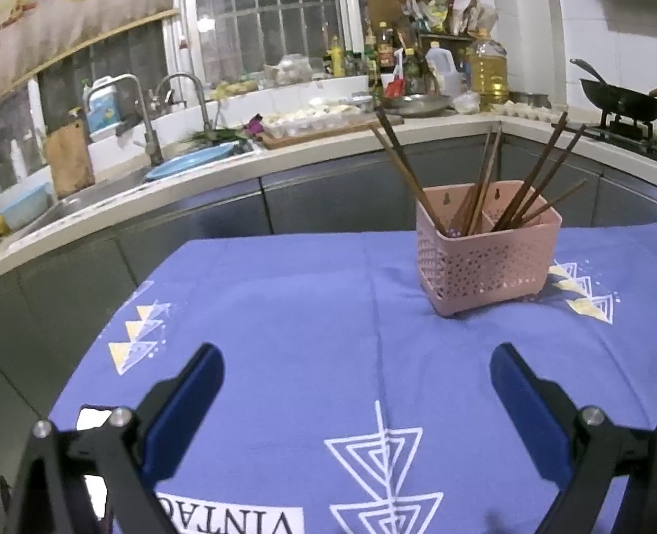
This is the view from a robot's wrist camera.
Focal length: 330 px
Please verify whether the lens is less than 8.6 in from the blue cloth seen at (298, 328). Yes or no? No.
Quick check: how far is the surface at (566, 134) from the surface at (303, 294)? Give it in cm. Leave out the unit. 80.3
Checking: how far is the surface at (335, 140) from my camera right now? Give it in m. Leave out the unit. 0.747
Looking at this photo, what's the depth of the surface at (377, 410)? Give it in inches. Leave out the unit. 10.6
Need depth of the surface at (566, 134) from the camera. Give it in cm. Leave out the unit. 64.8
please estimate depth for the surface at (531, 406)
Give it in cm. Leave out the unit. 7.0
